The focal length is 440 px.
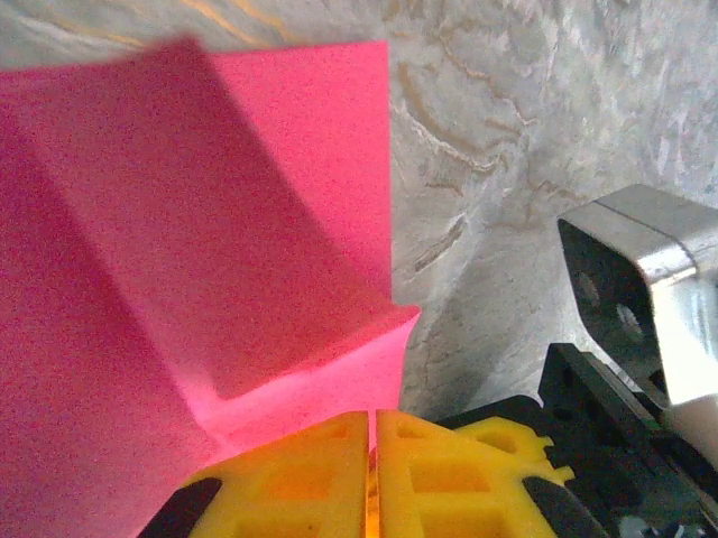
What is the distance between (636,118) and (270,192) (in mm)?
217

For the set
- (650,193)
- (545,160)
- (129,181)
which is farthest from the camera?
(545,160)

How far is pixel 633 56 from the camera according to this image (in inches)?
7.45

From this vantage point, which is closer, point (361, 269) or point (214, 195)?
point (214, 195)

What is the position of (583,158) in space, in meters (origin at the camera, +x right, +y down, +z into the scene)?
(0.092, -0.047, 0.183)

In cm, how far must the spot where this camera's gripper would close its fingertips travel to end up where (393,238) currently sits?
4.6

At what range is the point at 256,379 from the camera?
0.268ft

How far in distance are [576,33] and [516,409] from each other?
12.6 cm

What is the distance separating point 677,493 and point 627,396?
3.4 centimetres

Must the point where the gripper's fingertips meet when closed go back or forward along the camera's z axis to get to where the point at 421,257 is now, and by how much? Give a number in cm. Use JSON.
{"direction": "forward", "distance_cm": 2.6}

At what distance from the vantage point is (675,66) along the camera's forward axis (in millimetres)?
241

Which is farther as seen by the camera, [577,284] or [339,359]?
[577,284]

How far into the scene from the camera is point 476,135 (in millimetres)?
121

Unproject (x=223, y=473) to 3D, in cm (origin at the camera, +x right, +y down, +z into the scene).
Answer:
(-2.1, 3.0, 6.5)

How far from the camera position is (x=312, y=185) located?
8.6 centimetres

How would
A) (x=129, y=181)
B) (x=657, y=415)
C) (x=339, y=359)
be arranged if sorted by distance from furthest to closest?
(x=657, y=415) > (x=339, y=359) > (x=129, y=181)

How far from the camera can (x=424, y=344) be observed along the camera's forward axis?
0.441 feet

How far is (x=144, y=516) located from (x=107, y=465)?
0.52 inches

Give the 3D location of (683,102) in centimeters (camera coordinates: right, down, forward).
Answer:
(20.4, -10.7, 27.8)

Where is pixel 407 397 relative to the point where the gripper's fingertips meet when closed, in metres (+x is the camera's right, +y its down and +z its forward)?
(0.012, 0.005, 0.044)

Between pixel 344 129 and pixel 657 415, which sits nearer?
pixel 344 129

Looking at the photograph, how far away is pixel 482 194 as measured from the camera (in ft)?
0.436

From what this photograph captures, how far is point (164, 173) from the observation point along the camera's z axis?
6.5 cm

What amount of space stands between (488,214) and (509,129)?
0.026 meters

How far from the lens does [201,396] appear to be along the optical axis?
0.250 ft

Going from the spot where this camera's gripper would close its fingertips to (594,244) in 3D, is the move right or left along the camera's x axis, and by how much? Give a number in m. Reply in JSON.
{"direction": "right", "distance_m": 0.053}

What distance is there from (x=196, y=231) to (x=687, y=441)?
13.3cm
